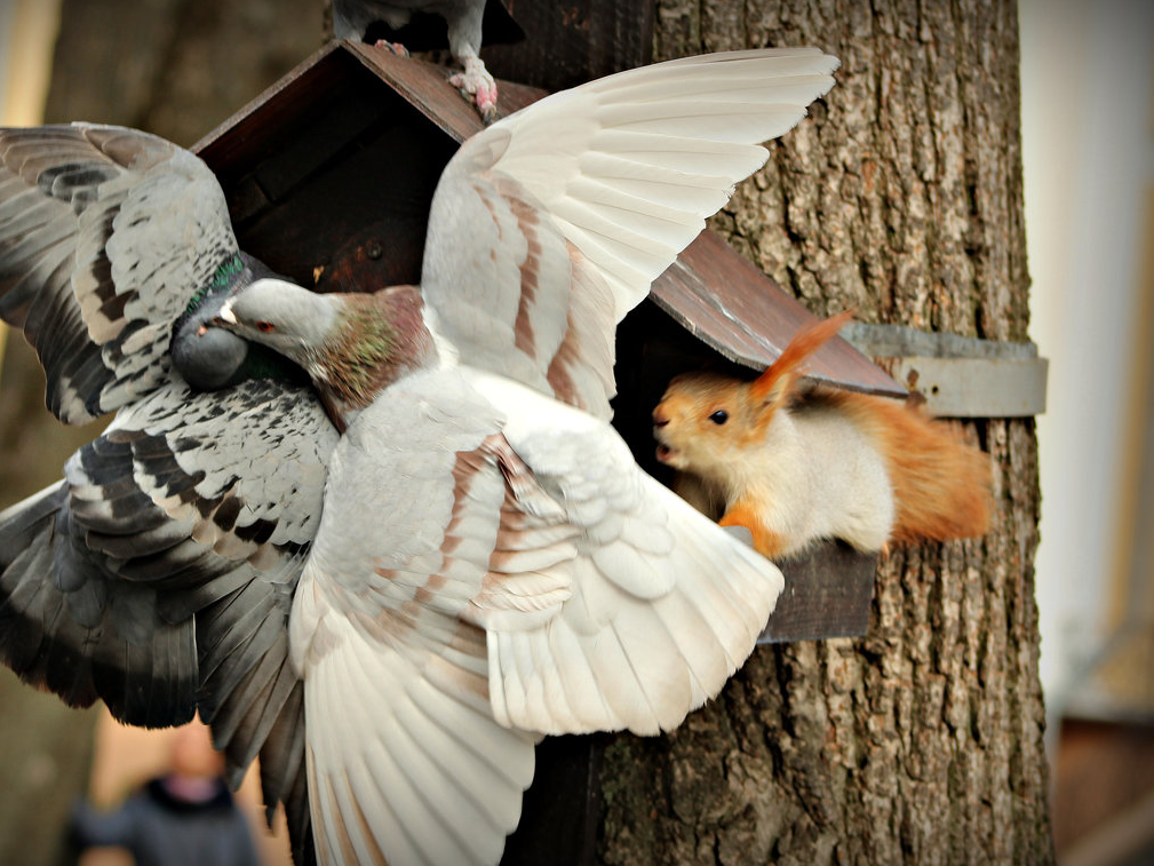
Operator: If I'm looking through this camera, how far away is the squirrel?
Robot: 29.2 inches
